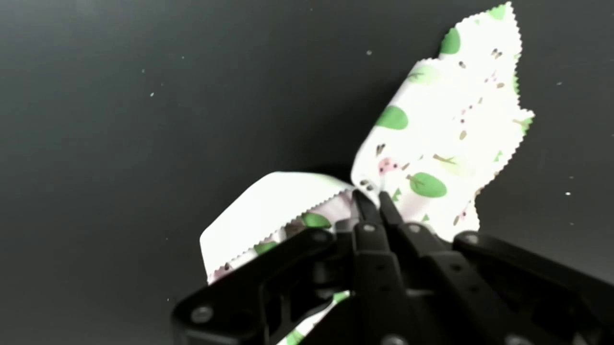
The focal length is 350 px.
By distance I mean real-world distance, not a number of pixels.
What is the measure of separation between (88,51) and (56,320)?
20.9cm

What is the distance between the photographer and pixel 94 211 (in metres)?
0.231

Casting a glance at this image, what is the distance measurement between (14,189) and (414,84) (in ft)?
0.830

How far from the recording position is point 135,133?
20.9 centimetres

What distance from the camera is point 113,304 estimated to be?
0.859ft

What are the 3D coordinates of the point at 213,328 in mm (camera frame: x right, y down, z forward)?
(-22, 36, 82)

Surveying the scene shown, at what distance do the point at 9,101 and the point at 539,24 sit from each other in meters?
0.292

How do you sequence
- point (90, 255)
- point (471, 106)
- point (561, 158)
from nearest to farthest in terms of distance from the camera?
point (471, 106) → point (561, 158) → point (90, 255)

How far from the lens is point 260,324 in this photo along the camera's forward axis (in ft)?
0.285

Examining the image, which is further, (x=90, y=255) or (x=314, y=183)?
(x=90, y=255)

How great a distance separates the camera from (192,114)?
0.666 feet

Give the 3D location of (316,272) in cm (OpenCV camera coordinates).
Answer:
(0.3, 3.4, 12.0)

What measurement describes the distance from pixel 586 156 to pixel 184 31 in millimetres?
234

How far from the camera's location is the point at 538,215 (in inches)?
8.57

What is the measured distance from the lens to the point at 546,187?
8.27 inches

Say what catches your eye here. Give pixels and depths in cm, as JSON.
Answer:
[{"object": "cloth", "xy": [431, 139], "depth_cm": 17.5}]

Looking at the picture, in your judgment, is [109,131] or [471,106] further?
[109,131]

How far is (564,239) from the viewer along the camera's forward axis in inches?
8.80
